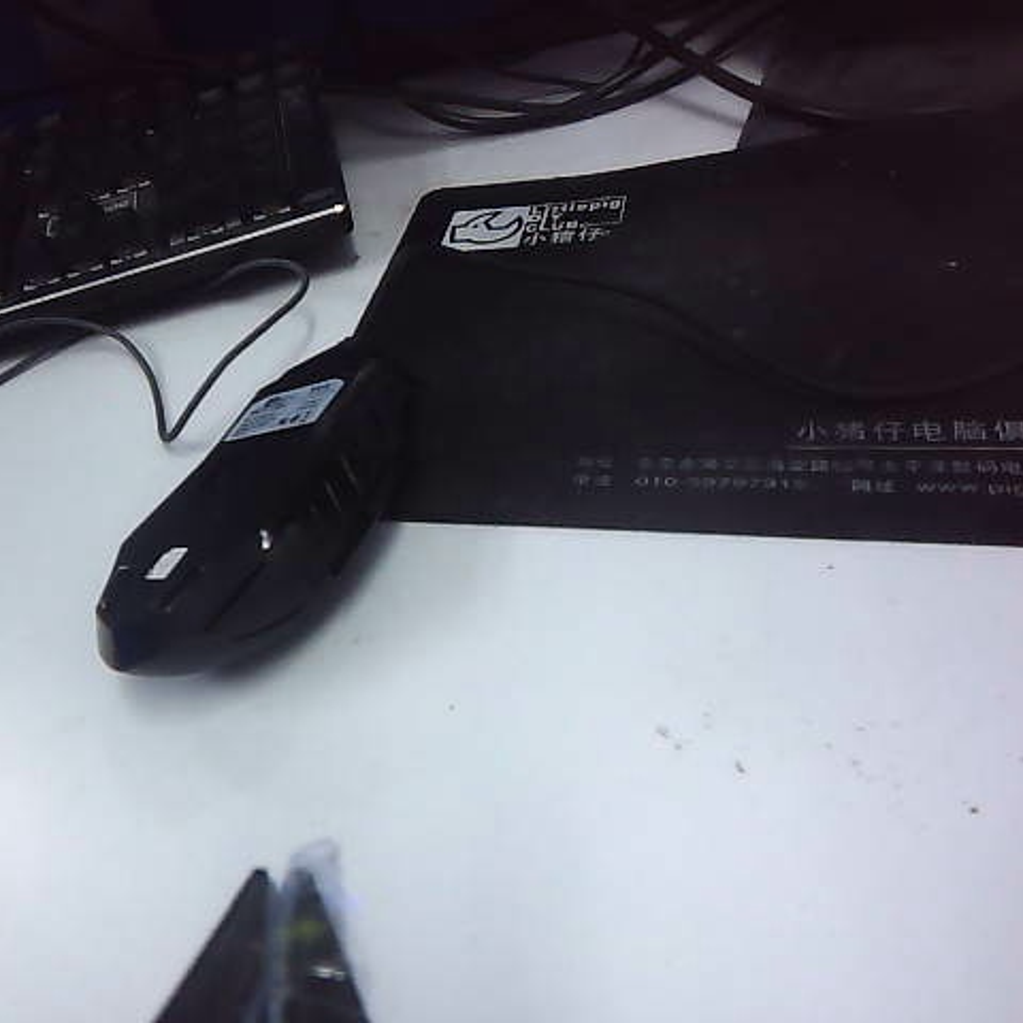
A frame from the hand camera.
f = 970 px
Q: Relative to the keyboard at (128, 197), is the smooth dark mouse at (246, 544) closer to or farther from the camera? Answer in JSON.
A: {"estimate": "closer"}
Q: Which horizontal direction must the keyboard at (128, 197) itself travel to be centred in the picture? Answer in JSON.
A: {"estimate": "right"}
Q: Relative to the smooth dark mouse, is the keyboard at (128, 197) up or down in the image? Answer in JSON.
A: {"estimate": "up"}
